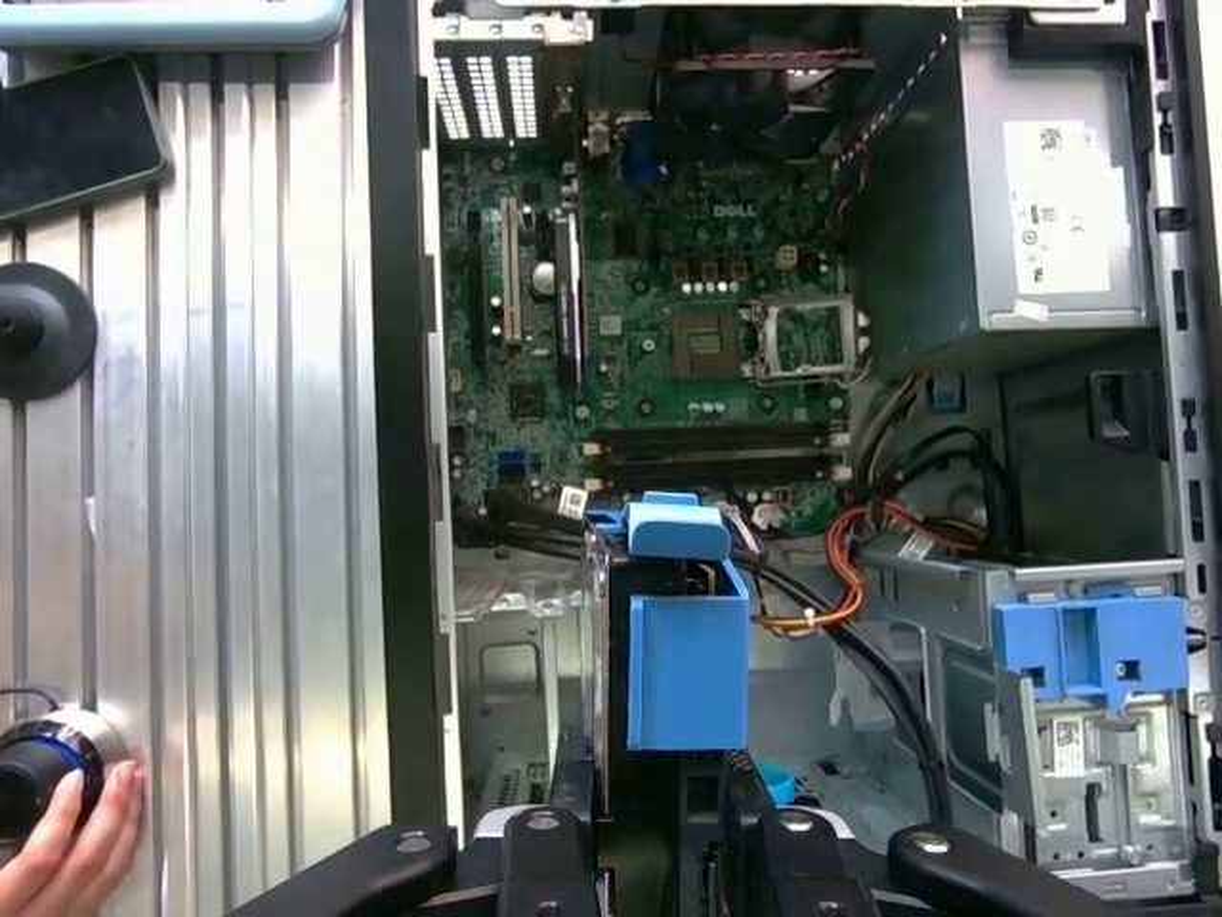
| physical length of the blue bracket at <1100, 648> | 8.2 cm |
| the blue bracket at <1100, 648> width across | 4.4 cm |
| sensor-to-blue bracket at <1100, 648> distance | 31.2 cm |
